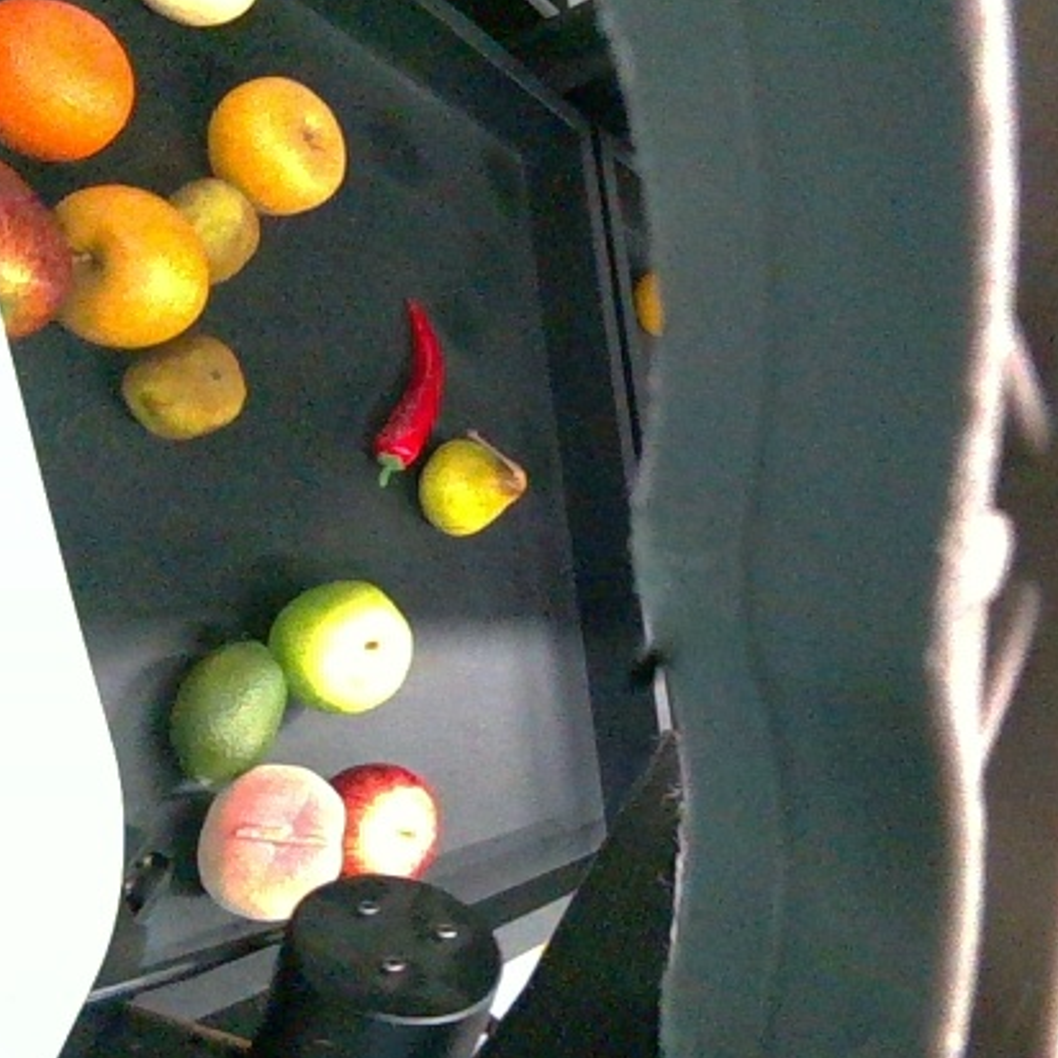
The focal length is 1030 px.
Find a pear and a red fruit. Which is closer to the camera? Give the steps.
Pear: pixel (468, 481), depth ~ 74.7 cm
Red fruit: pixel (29, 258), depth ~ 44.0 cm
Comparison: 44.0 < 74.7
Answer: red fruit
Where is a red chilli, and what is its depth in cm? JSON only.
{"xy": [407, 435], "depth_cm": 72.2}
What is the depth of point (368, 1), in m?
0.740
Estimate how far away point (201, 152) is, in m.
0.620
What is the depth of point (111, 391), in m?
0.542
